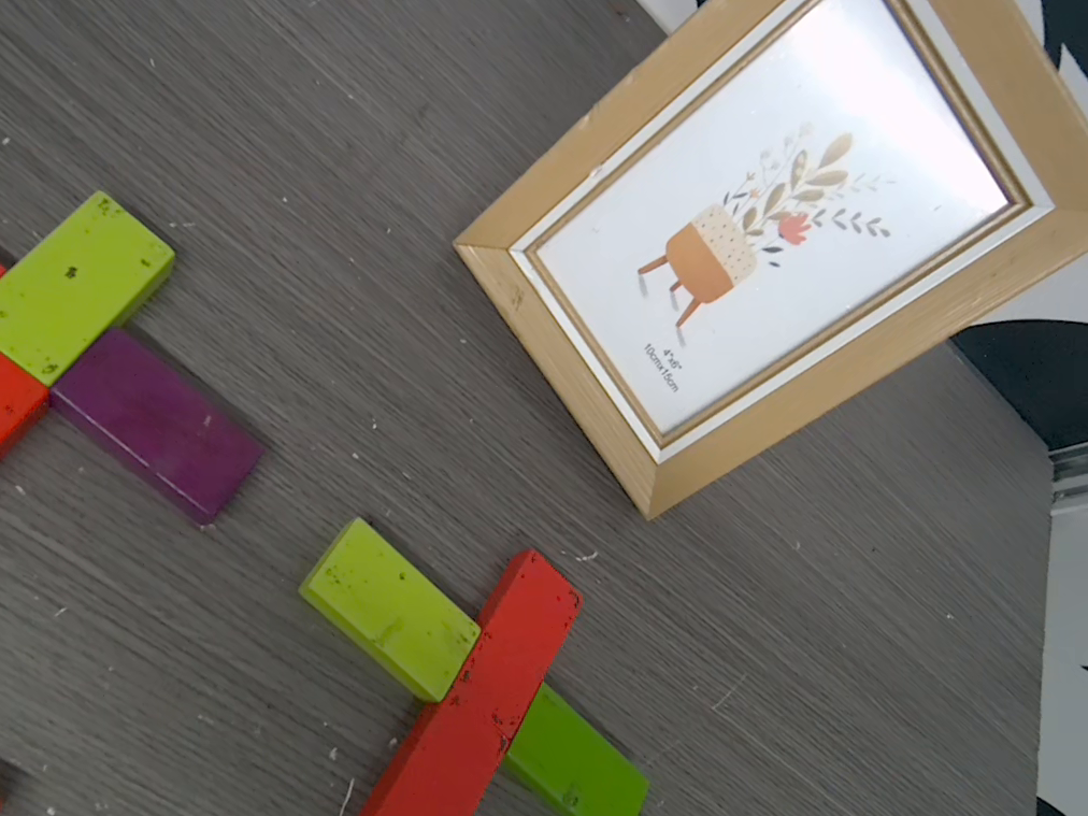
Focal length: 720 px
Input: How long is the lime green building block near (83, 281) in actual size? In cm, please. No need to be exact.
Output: 6
